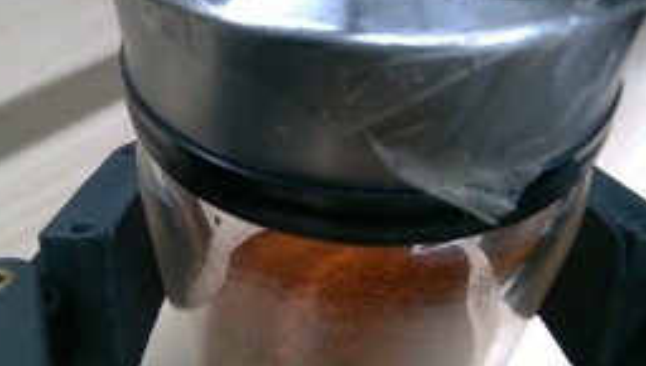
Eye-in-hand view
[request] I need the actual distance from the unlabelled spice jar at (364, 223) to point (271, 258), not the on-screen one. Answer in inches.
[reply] Around 0.5 in
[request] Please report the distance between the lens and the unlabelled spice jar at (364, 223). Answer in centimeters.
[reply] Around 5.7 cm
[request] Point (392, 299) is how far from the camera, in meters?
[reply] Around 0.063 m
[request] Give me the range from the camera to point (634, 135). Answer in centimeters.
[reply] Around 27.0 cm
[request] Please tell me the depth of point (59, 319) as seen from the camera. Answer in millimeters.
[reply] Around 69 mm
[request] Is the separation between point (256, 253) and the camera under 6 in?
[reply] Yep
